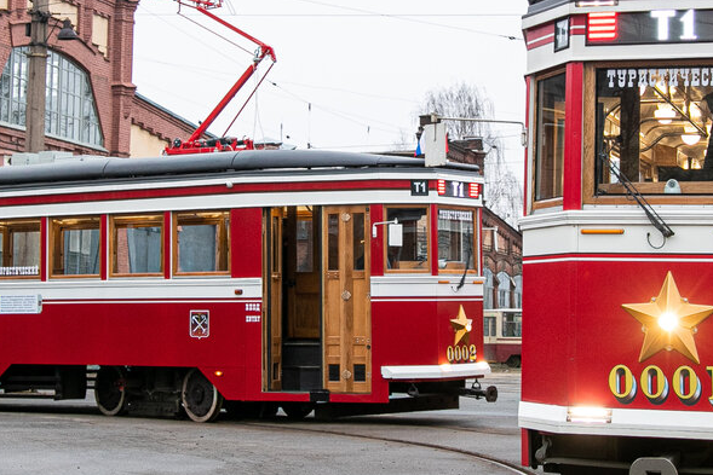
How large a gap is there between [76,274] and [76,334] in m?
0.73

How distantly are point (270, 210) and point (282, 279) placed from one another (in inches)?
32.5

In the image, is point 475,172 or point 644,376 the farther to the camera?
point 475,172

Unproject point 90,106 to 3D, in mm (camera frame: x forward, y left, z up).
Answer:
(39955, 7203, 3526)

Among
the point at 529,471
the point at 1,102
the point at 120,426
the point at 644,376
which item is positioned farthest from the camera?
the point at 1,102

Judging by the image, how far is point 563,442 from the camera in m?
9.11

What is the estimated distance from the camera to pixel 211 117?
1967cm

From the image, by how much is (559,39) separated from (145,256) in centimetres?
962

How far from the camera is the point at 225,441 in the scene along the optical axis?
47.3 feet

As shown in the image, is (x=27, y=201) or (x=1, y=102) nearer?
(x=27, y=201)

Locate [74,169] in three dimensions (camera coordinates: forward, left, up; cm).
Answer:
(1821, 347, 83)

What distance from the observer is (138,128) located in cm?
4230

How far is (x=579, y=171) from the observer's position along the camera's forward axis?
29.2 feet

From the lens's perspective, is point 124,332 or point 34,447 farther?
point 124,332

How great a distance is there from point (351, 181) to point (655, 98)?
26.6 feet

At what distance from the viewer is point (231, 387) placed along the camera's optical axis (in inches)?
673

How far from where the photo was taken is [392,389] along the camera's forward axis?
55.1 ft

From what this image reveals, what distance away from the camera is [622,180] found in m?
8.81

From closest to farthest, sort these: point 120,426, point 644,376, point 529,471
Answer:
point 644,376, point 529,471, point 120,426

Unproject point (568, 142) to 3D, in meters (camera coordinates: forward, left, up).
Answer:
(8.97, -1.26, 0.57)

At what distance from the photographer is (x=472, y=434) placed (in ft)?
52.0

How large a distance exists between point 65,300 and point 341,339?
12.2 feet

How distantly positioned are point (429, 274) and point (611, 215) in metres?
7.97
